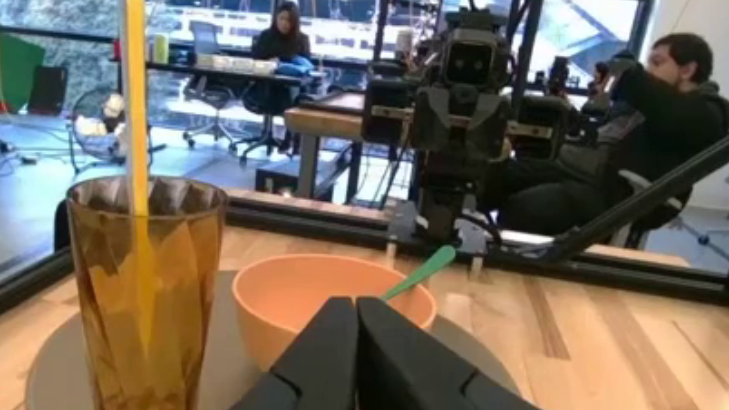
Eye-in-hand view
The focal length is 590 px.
From where the picture was taken, pixel <75, 296> is about fifty-two centimetres away.
The image puts pixel <283, 173> at a depth of two hundred eighty-two centimetres.
A straight line from pixel <283, 173> to pixel <57, 285> would be two hundred thirty centimetres long.
A straight line from pixel <474, 253> to pixel <486, 60> would be twenty-six centimetres long.
